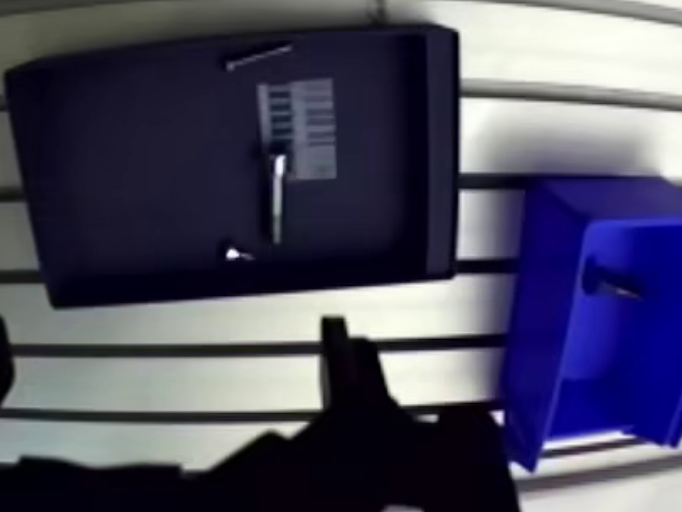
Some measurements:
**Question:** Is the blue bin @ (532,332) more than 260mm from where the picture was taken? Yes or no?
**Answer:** Yes

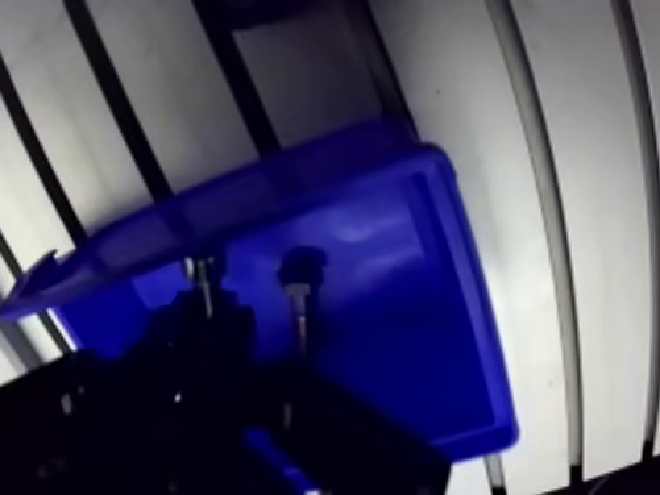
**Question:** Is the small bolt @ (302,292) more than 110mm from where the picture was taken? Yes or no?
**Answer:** Yes

